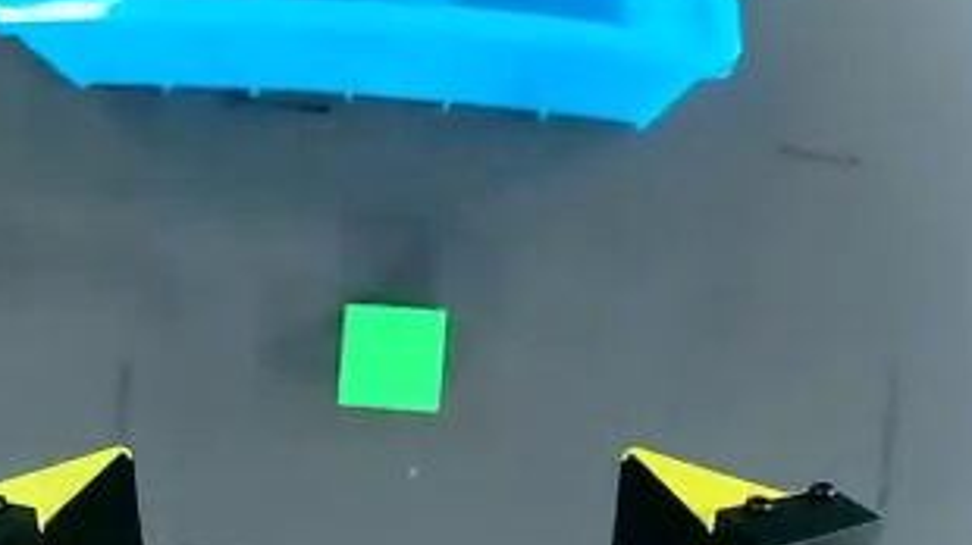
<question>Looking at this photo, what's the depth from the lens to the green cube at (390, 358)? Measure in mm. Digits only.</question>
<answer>190</answer>
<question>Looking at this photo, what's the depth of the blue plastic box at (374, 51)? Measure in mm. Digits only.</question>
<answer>186</answer>
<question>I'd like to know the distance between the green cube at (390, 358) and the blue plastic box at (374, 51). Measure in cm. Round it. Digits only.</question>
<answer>9</answer>
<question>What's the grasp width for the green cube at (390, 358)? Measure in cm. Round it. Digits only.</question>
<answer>3</answer>
